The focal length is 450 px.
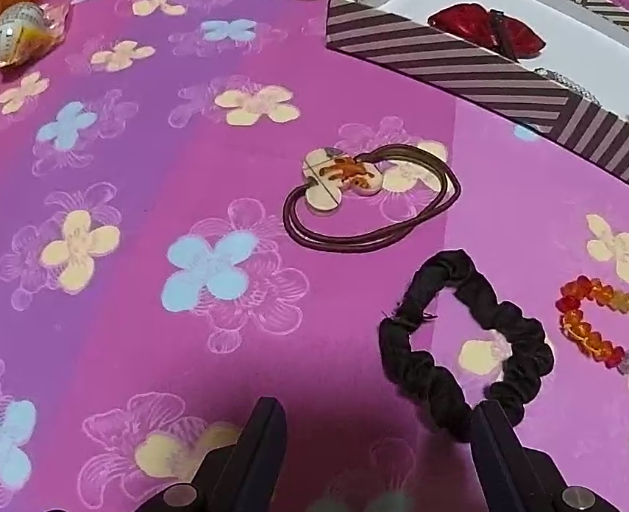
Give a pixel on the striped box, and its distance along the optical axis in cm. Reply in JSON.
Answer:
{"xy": [455, 65], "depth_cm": 22.8}

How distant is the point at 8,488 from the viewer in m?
0.123

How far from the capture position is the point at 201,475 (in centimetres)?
8.5

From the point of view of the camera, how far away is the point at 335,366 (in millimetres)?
155

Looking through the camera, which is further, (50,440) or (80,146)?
(80,146)

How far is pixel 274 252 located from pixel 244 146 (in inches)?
2.48

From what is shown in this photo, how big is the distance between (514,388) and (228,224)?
0.129 m

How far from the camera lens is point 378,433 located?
142mm

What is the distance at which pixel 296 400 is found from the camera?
148 mm

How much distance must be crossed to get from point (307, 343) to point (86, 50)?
26.4cm

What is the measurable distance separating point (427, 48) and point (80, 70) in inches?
8.58

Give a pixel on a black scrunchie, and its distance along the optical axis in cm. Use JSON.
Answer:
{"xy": [519, 355], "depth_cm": 15.2}

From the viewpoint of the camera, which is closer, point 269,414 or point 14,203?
point 269,414

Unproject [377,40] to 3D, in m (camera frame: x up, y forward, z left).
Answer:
(0.126, 0.242, -0.033)

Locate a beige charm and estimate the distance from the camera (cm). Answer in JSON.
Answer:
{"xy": [338, 180], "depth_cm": 19.5}

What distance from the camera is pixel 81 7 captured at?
11.55 inches

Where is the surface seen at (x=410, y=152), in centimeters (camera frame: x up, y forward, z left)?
(5.1, 21.1, -4.5)

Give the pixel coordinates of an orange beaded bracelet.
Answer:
[594,349]

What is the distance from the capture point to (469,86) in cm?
23.4

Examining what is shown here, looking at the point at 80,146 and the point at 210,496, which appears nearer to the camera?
the point at 210,496

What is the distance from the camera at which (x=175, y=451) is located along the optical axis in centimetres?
13.6
